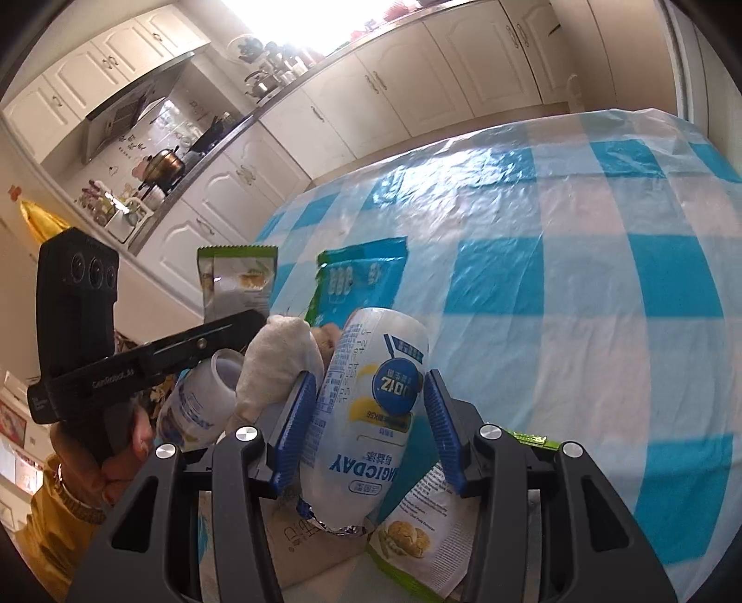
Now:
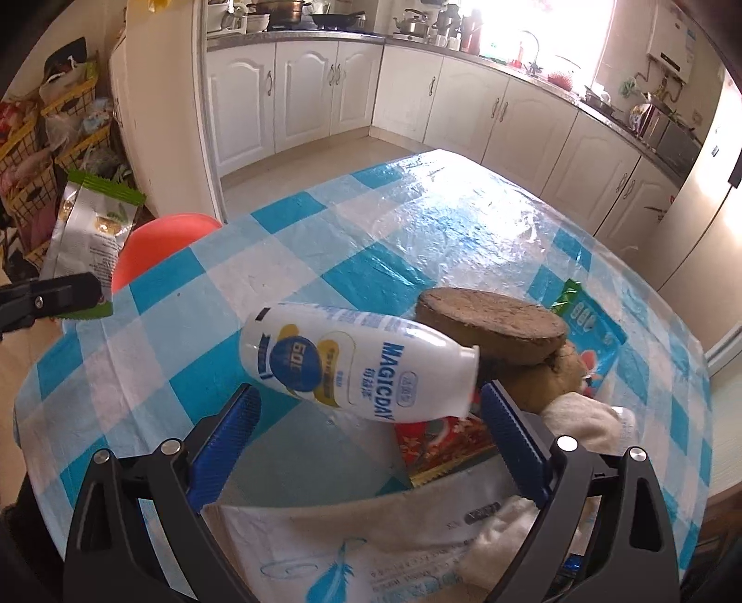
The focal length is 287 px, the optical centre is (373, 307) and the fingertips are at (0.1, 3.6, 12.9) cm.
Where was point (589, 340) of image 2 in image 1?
[354, 299]
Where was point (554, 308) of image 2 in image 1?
[312, 303]
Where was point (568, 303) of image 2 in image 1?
[320, 284]
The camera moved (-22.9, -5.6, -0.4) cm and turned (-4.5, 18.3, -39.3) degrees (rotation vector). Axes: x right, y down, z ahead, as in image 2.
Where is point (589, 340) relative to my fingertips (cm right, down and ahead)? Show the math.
Same point in image 1: (354, 299)
Lens distortion: too large to triangulate
Estimated depth ~ 16.8 cm
Right of the camera ~ 16.1 cm
Down from the camera ~ 2.5 cm
From the fingertips = (right, down, depth) - fingertips = (16.1, 2.5, 16.8) - (0.1, 3.6, 12.9) = (16.0, -1.1, 3.9) cm
Between the fingers? no
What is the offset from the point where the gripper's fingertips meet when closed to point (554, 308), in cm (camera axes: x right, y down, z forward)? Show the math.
Same point in image 1: (312, 303)
Lens distortion: too large to triangulate
Estimated depth ~ 18.2 cm
Right of the camera ~ 13.5 cm
Down from the camera ~ 0.0 cm
From the fingertips = (right, down, depth) - fingertips = (13.5, 0.0, 18.2) - (0.1, 3.6, 12.9) = (13.4, -3.6, 5.3) cm
Between the fingers? no
